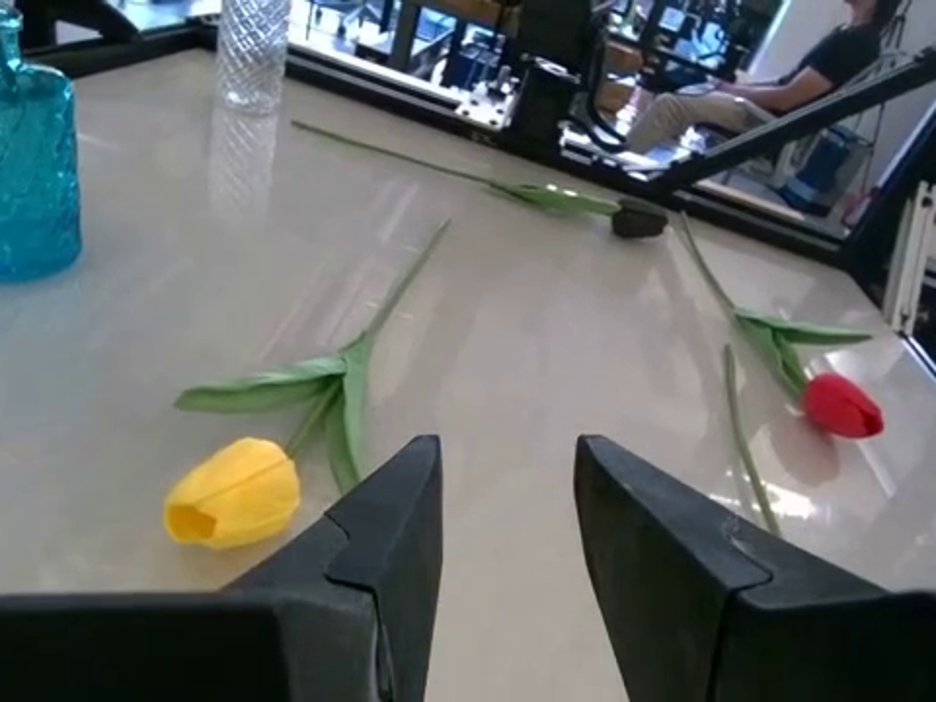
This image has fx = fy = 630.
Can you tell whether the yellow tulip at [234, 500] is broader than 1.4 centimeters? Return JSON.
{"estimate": true}

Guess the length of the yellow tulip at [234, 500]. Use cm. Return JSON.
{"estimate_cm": 4.2}

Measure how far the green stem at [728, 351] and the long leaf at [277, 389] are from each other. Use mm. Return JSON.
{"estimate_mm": 315}

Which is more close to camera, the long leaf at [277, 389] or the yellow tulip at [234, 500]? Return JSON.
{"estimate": "yellow tulip"}

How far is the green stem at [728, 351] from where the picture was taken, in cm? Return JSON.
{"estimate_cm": 43.0}

